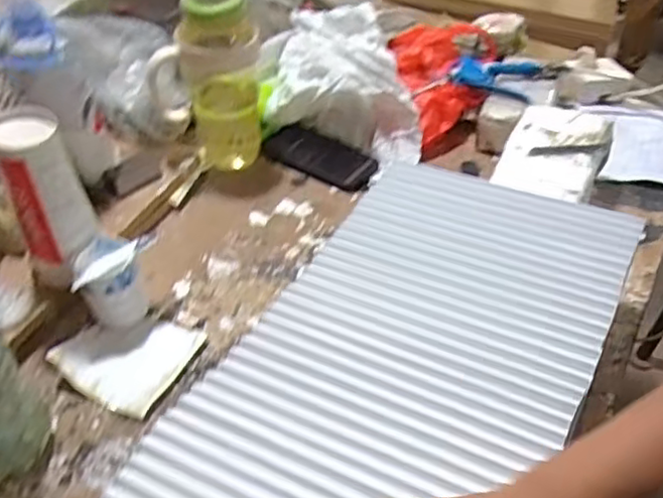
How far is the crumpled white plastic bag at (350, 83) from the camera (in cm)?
93.7
